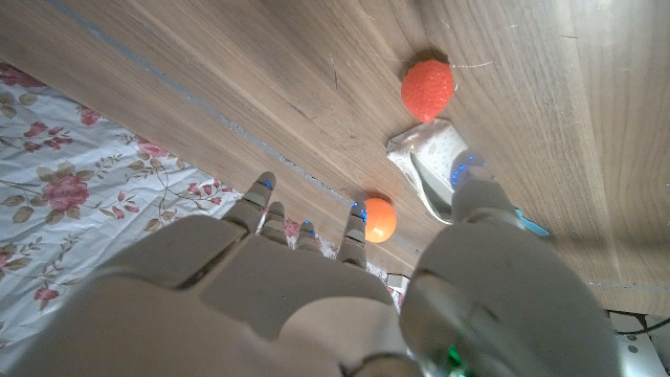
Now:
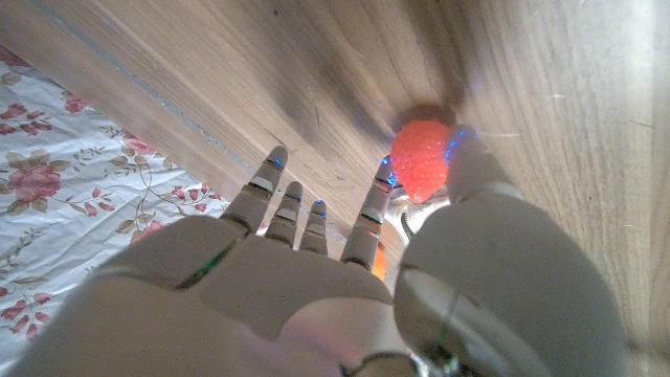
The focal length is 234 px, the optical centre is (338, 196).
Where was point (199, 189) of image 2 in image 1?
[212, 184]
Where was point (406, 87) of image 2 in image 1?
[408, 39]
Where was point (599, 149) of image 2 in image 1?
[546, 61]
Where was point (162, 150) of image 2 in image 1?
[176, 150]
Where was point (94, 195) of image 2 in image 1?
[120, 199]
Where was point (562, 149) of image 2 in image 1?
[523, 67]
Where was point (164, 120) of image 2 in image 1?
[185, 115]
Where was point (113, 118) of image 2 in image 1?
[127, 126]
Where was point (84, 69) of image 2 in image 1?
[108, 77]
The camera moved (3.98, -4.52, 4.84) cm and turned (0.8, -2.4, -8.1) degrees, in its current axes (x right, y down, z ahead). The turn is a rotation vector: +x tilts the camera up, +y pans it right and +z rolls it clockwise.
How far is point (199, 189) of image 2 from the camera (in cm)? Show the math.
Match in image 1: (212, 184)
Lens distortion: small
With the camera's turn undone = (212, 184) rotated by (-0.8, 2.4, 8.1) degrees = (227, 171)
Shift in x = 227 - 199 = 28 px
Pixels from centre = 227 - 338 = -111 px
Depth = (focal length * move right - pixels from centre * move ahead) / shift = (234 * 3.98 - (-111) * 4.84) / 28 = (931.32 - (-537.24)) / 28 = 1468.56 / 28 = 52.4 cm
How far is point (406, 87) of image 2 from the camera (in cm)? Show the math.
Match in image 1: (408, 39)
Lens distortion: small, but non-square pixels can throw off triangulation
Estimated depth ~ 13.9 cm
